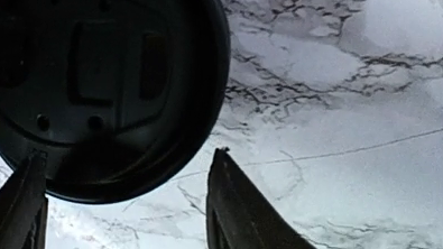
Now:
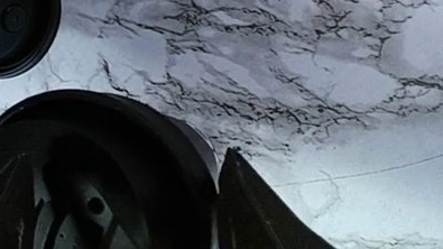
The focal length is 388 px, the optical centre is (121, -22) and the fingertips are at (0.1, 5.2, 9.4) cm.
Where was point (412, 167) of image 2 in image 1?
[381, 149]
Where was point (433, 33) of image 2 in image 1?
[397, 11]
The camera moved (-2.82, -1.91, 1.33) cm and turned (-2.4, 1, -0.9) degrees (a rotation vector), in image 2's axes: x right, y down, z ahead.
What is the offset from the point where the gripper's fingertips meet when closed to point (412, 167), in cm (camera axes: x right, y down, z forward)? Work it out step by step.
In image 1: (381, 149)
Lens distortion: too large to triangulate
Estimated depth: about 16.1 cm
Right of the camera: about 16.7 cm
Down from the camera: about 10.9 cm
Offset = (right, down, depth) - fingertips = (16.7, 10.9, 16.1) - (0.1, 5.2, 9.4) = (16.6, 5.7, 6.7) cm
Is that point where the fingertips would close? no
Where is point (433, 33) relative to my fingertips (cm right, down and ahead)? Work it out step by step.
In image 1: (397, 11)
Lens distortion: too large to triangulate
Estimated depth: about 18.1 cm
Right of the camera: about 18.9 cm
Down from the camera: about 3.3 cm
Offset = (right, down, depth) - fingertips = (18.9, 3.3, 18.1) - (0.1, 5.2, 9.4) = (18.8, -1.9, 8.7) cm
Is that point where the fingertips would close? no
